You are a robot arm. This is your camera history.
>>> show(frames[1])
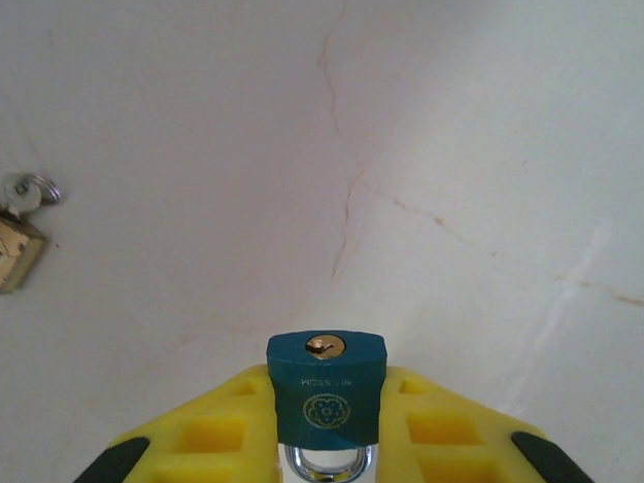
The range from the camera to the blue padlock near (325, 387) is 8 cm.
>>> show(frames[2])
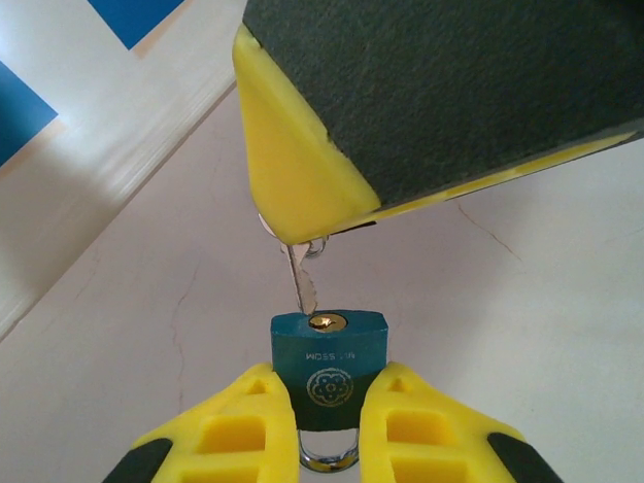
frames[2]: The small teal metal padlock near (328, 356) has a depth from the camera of 8 cm.
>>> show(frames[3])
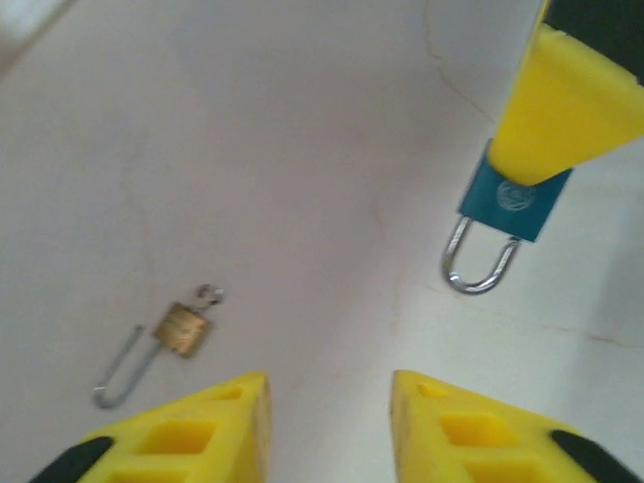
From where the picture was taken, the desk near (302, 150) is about 30 cm away.
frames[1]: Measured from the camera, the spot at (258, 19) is 16 cm away.
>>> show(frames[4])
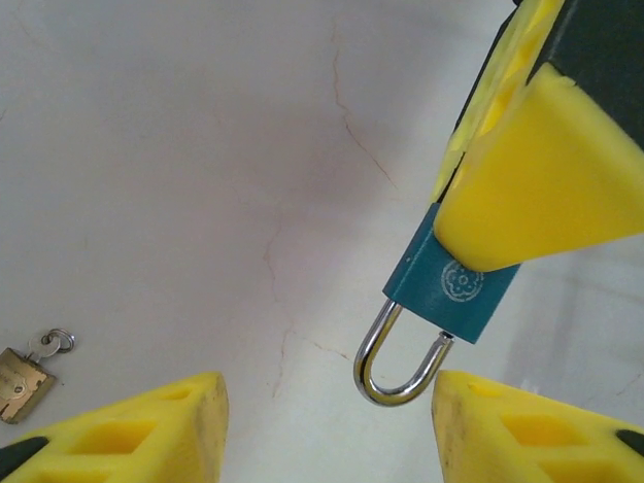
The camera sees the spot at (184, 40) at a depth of 34 cm.
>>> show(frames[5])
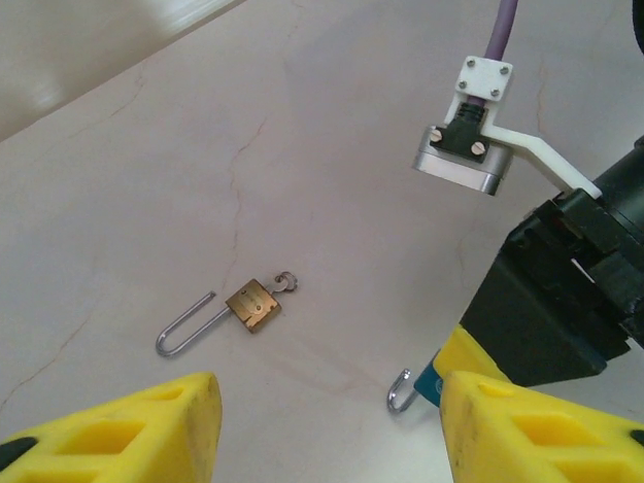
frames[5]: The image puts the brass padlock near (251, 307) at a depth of 27 cm.
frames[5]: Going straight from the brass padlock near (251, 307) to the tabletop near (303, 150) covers 16 cm.
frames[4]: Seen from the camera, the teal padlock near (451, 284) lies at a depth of 9 cm.
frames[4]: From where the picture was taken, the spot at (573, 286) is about 26 cm away.
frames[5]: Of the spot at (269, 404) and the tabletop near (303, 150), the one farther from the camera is the tabletop near (303, 150).
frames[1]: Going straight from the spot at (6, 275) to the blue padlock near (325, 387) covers 14 cm.
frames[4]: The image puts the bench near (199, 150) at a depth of 29 cm.
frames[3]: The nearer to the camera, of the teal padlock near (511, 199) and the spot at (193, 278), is the teal padlock near (511, 199).
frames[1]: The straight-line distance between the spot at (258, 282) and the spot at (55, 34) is 13 cm.
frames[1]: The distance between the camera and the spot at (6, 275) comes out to 15 cm.
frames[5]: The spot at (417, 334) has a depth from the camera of 25 cm.
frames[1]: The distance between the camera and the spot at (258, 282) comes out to 15 cm.
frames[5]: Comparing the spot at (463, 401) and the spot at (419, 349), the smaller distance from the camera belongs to the spot at (463, 401).
